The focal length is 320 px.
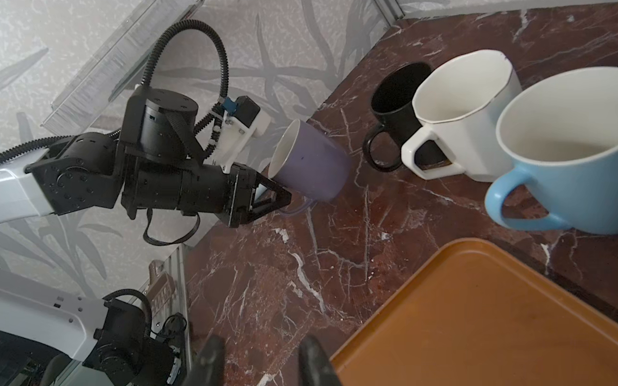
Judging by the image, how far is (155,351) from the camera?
0.488 m

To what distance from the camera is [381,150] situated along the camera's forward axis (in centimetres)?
51.9

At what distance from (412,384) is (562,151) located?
0.736 ft

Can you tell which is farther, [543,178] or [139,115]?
[139,115]

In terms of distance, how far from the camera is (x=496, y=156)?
33.2 cm

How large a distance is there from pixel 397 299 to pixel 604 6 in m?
0.399

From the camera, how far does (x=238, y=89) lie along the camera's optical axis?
704 millimetres

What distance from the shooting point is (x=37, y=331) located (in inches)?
14.75

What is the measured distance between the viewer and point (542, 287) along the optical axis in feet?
0.980

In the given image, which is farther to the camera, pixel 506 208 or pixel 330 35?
pixel 330 35

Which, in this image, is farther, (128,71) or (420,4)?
(420,4)

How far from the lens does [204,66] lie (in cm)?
65.6

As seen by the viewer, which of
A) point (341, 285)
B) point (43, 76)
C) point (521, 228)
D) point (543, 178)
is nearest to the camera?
point (543, 178)

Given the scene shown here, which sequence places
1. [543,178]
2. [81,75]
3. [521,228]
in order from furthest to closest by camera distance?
1. [81,75]
2. [521,228]
3. [543,178]

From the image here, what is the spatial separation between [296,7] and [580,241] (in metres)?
0.618

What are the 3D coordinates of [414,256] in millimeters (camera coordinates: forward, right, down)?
(389, 112, 64)

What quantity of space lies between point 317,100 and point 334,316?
522 mm

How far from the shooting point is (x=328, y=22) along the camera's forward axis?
2.389ft

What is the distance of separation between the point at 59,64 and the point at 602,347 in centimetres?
80.6

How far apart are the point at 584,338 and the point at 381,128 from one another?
249 mm

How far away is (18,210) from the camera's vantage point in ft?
0.943

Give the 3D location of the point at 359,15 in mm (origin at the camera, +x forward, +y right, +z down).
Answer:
(752, 114, -390)

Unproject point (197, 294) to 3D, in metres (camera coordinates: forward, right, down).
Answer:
(0.616, -0.222, 0.184)
